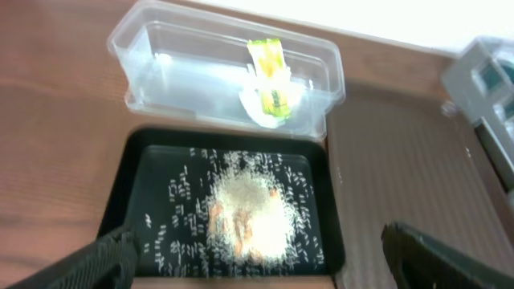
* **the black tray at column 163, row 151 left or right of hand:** left
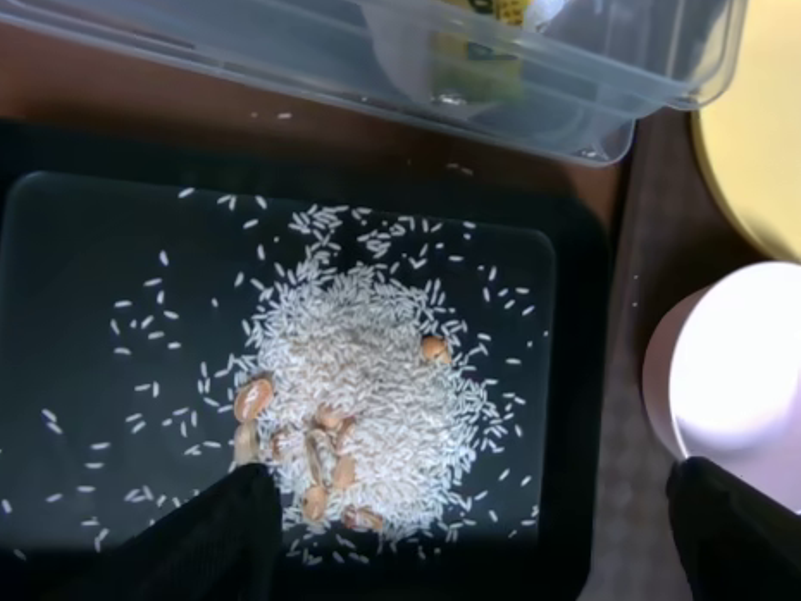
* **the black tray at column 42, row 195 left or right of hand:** left
